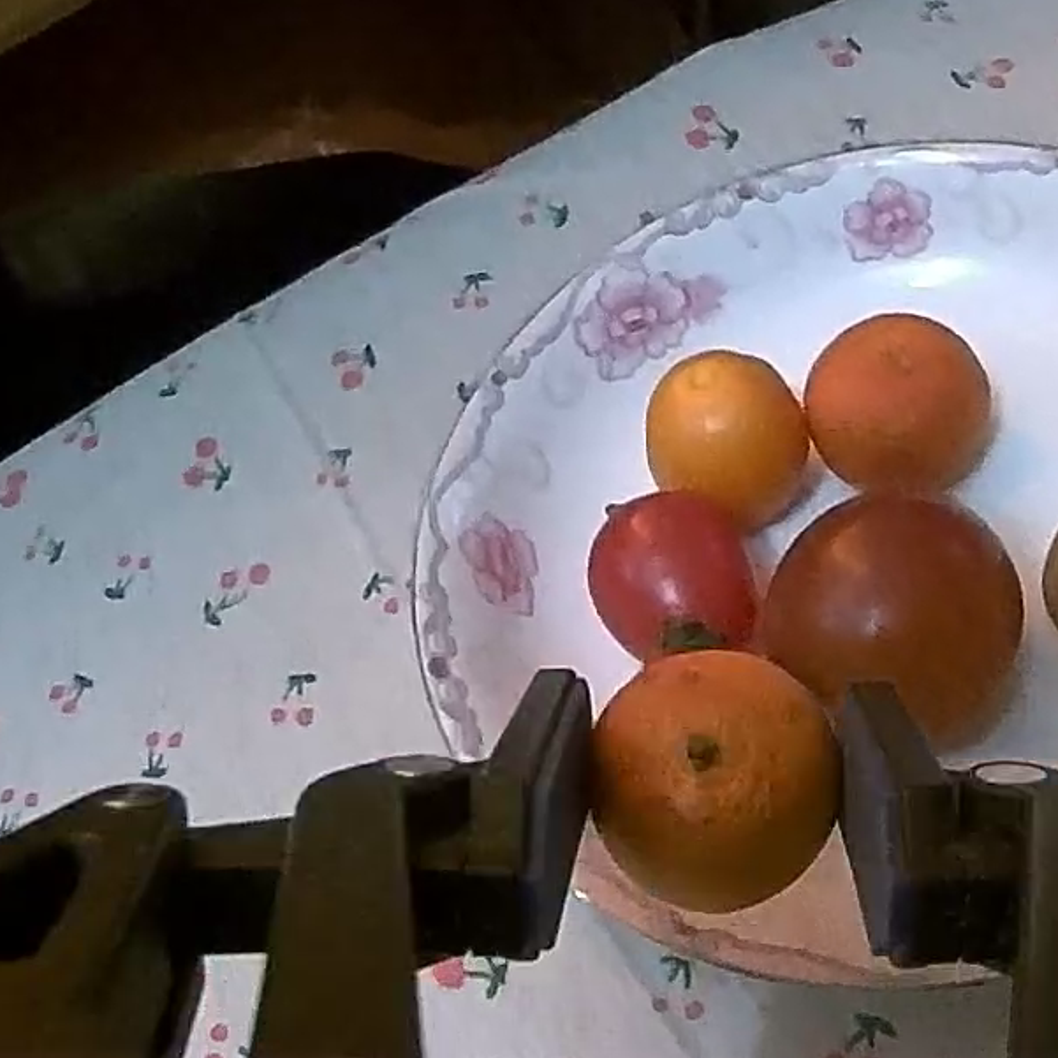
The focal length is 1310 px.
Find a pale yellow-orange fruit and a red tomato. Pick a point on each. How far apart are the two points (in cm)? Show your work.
Pale yellow-orange fruit: at (724, 433), depth: about 23.8 cm
Red tomato: at (673, 573), depth: about 22.1 cm
Offset across the image: about 2.5 cm
Depth offset = 23.8 - 22.1 = 1.7 cm
Distance = sqrt(offset across the image^2 + depth offset^2) = sqrt(2.5^2 + 1.7^2) = 3.0 cm
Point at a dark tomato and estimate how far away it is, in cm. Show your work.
Position in the image: (893, 624)
Edge pixels: (777, 569), (1021, 644)
Span in the image = sqrt((1021 - 777)^2 + (644 - 569)^2) = 255 px
Physical span: about 4.1 cm
Depth = focal length * physical span / span in the image = 1310 * 4.1 / 255 = 21.1 cm
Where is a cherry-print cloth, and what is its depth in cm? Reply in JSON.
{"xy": [139, 521], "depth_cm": 29.8}
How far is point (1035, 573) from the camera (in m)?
0.235
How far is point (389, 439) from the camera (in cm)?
29.9
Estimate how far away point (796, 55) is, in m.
0.354
